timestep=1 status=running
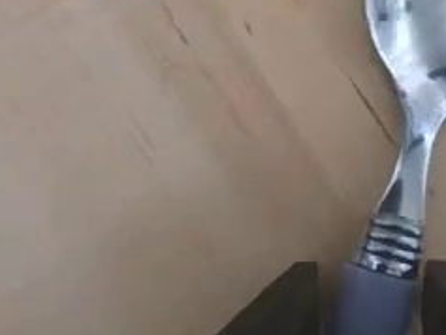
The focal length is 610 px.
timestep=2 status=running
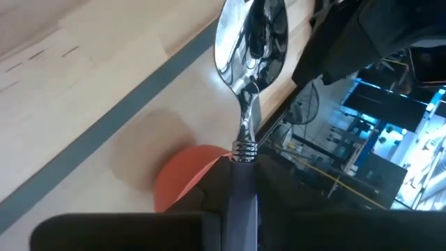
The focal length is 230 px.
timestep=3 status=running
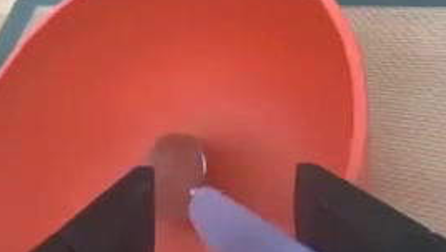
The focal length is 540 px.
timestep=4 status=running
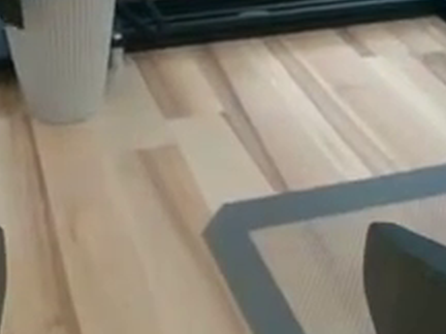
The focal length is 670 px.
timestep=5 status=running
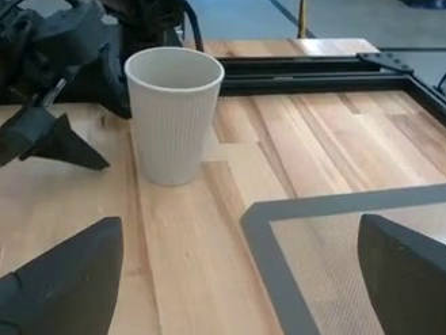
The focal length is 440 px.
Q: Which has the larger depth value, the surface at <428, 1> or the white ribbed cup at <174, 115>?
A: The surface at <428, 1>
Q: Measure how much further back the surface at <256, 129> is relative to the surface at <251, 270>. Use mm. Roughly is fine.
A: 161 mm
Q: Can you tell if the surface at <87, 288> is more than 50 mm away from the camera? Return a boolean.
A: True
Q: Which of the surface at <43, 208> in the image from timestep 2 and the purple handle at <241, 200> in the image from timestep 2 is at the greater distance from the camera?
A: The surface at <43, 208> in the image from timestep 2
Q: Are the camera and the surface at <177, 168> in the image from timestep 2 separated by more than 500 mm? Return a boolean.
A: False
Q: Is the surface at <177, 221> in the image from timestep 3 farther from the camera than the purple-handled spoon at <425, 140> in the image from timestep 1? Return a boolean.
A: True
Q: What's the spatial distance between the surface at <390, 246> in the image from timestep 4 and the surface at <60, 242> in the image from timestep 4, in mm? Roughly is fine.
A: 297 mm
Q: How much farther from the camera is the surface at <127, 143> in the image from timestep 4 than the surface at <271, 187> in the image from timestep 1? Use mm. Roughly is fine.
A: 346 mm
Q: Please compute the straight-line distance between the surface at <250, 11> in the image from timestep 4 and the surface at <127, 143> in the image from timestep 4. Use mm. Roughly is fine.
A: 204 mm
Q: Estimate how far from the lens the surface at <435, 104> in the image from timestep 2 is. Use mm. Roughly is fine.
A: 3475 mm
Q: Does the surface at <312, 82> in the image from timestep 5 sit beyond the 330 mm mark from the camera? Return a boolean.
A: True
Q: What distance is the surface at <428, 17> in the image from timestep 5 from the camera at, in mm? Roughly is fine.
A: 3799 mm
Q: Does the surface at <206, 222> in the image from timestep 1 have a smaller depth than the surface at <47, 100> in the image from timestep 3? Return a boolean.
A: True
